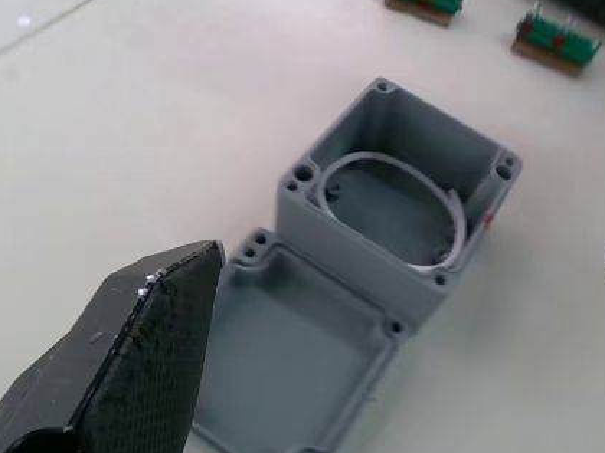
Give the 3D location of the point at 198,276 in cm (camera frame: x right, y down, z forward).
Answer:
(-1.6, 0.8, 9.0)

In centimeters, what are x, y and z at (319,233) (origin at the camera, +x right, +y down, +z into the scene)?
(0.6, 0.3, 20.6)

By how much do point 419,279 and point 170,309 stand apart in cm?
12.7

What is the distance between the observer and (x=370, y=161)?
24.5 centimetres

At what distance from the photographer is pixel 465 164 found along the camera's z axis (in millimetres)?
228

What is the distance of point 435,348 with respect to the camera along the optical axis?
0.213 meters

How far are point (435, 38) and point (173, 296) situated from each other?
0.280 m

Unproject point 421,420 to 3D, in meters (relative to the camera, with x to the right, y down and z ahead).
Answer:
(0.042, 0.069, 0.198)

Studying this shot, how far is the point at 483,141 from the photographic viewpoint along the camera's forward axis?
21.7 centimetres

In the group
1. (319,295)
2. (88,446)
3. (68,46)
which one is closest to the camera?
(88,446)

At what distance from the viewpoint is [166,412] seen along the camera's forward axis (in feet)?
0.249

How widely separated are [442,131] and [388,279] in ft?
0.225

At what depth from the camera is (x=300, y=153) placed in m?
0.256

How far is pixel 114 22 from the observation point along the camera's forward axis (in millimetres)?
293

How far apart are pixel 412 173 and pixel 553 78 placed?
13.6cm

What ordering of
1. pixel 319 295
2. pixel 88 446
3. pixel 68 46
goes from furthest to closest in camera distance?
pixel 68 46 → pixel 319 295 → pixel 88 446

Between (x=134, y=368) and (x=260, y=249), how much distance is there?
15.4 cm

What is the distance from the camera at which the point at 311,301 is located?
217mm

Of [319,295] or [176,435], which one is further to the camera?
[319,295]

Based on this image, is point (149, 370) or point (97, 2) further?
point (97, 2)

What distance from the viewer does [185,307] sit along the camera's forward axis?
84 millimetres

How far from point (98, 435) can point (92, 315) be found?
0.051 feet

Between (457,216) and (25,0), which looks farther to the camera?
(25,0)
